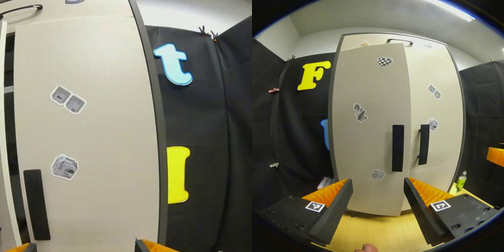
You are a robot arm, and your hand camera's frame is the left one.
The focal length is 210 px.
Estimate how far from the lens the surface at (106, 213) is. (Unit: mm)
roughly 346 mm
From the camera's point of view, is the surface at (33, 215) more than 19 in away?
nope
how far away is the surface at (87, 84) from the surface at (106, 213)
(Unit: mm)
roughly 268 mm
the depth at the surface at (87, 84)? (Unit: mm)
roughly 368 mm
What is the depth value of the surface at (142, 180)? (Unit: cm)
roughly 36 cm
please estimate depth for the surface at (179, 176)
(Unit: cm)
roughly 104 cm
